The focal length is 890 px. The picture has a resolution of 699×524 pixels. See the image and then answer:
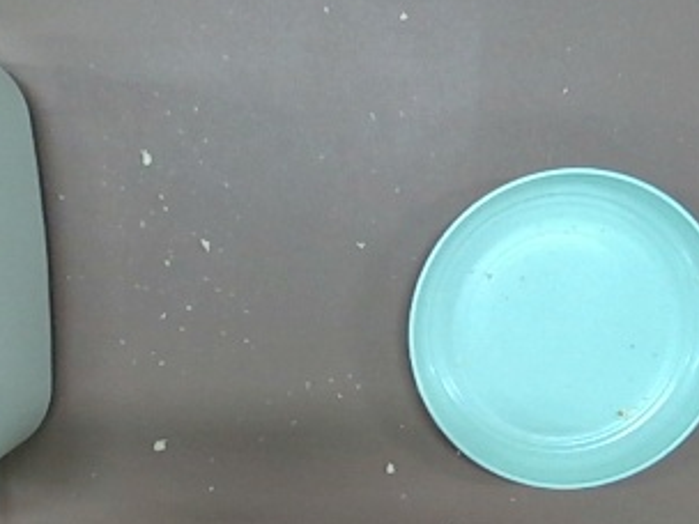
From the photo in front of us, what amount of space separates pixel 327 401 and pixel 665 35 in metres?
0.308

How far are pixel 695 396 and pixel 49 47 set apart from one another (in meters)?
0.458

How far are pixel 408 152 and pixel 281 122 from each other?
3.19 inches

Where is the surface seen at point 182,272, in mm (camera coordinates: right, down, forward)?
(-107, 7, 566)

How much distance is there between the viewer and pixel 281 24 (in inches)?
22.07

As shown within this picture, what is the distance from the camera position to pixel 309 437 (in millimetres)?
574

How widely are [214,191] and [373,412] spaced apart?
0.571 ft

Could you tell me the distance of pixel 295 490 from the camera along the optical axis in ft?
1.887

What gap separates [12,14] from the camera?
21.82 inches

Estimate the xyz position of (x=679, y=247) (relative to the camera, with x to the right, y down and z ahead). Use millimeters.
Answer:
(202, -8, 564)

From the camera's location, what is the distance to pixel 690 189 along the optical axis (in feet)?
1.886

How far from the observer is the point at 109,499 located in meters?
0.571

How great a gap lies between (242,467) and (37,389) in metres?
0.141

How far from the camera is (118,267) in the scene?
564 mm

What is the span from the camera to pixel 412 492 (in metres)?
0.578

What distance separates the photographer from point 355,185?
1.860 ft

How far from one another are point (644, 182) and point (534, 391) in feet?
0.484

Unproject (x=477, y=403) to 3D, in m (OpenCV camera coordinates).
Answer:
(0.081, 0.091, 0.569)
